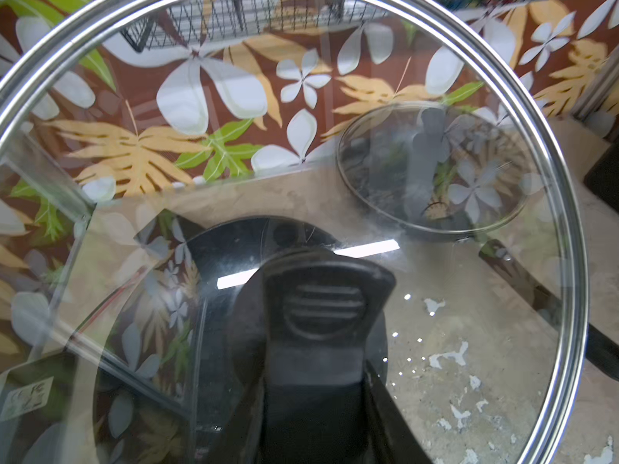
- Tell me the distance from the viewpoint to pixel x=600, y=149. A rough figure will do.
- The camera sees pixel x=600, y=149 at a depth of 55 cm.
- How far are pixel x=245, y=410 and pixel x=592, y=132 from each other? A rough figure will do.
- Between pixel x=245, y=410 and pixel x=592, y=132, the distance is 89 cm.
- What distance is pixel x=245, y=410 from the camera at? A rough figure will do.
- Pixel x=245, y=410 lies at roughly 7 cm from the camera.
